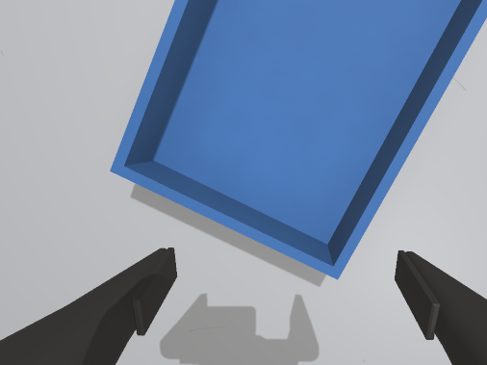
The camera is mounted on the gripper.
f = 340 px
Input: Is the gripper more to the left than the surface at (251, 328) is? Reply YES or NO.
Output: NO
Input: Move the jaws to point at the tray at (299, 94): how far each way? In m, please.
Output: right: 0.010, then up: 0.045
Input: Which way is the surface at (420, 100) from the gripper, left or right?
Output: right
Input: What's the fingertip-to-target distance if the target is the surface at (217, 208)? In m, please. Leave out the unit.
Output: 0.137
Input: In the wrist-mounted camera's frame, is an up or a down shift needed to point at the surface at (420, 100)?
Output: up
